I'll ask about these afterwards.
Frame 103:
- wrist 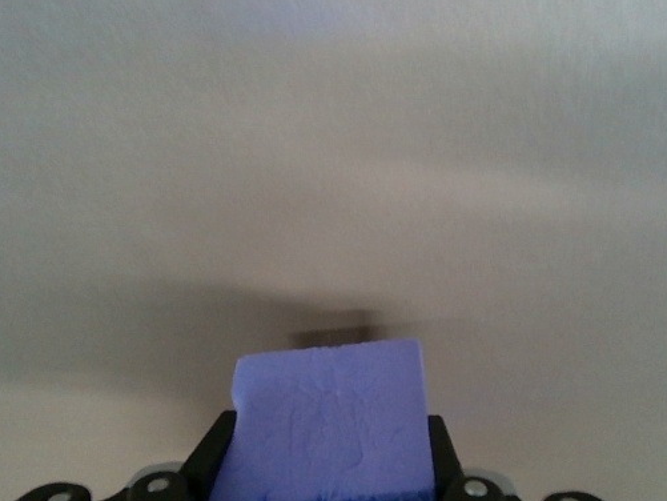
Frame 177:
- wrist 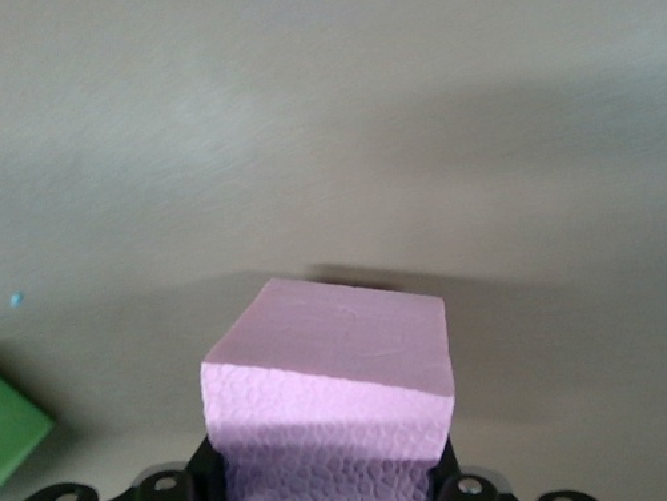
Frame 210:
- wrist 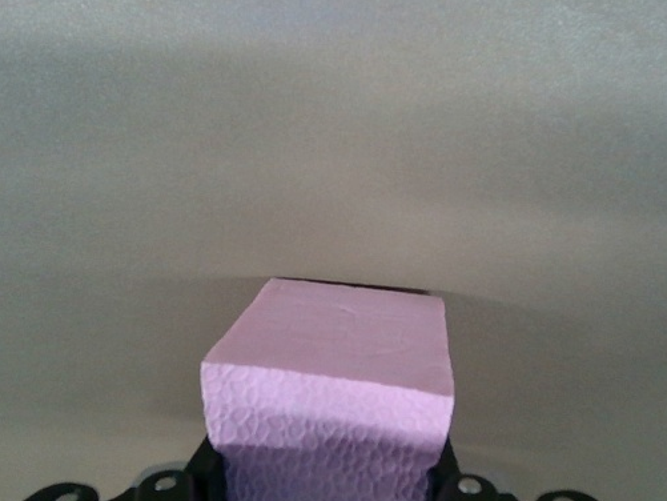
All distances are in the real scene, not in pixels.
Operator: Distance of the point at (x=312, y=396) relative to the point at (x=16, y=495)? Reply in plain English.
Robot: Around 18.3 cm, point to point.
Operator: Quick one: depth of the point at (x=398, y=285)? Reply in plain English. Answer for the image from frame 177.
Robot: 20.5 cm.
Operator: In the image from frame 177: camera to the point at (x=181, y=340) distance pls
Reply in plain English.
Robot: 22.1 cm from the camera.
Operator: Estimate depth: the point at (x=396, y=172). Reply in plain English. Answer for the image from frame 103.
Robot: I'd estimate 16.0 cm.
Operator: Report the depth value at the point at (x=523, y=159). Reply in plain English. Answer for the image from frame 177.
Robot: Estimated at 18.8 cm.
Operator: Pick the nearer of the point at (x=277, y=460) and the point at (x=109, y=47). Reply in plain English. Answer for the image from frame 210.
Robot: The point at (x=277, y=460) is closer to the camera.
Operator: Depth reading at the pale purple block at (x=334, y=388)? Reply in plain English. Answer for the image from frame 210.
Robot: Maybe 11.8 cm.
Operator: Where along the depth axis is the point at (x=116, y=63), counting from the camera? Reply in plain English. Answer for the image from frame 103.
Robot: Roughly 15.0 cm from the viewpoint.
